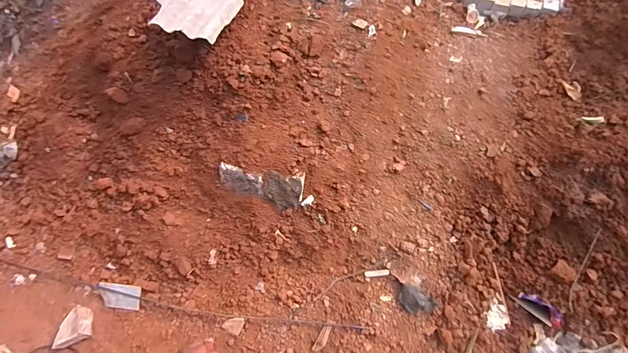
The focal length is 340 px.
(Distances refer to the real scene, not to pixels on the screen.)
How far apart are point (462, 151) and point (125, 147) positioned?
1.484 meters

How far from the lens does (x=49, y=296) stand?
1.488m

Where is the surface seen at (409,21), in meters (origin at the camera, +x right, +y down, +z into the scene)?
(0.462, -0.751, 1.629)

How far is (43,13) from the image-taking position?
5.649 feet

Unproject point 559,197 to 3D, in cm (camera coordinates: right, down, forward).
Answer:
(96.1, 8.4, 131.6)

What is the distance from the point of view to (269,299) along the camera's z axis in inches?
56.49

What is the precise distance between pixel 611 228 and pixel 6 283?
248.6 cm

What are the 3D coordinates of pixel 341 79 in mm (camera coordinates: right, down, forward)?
(123, -439, 1515)

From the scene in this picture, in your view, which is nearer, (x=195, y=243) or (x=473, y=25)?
(x=195, y=243)

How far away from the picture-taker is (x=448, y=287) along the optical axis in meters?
1.399

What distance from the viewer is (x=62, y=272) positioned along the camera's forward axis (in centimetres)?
150.1

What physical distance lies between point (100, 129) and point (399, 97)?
1.383 metres

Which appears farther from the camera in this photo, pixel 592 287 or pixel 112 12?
pixel 112 12

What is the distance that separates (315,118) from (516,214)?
3.023 feet

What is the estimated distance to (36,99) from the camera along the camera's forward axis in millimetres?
1657

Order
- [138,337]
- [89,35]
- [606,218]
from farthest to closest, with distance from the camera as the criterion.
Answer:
[89,35] > [138,337] > [606,218]

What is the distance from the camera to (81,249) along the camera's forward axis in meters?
1.512

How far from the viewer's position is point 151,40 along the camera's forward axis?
1420 mm

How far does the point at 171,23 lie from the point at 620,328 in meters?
1.954

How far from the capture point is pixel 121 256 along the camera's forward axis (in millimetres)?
1472

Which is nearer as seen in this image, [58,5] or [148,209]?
[148,209]

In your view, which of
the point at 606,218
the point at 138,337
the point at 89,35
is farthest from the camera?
the point at 89,35

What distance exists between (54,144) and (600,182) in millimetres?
2296
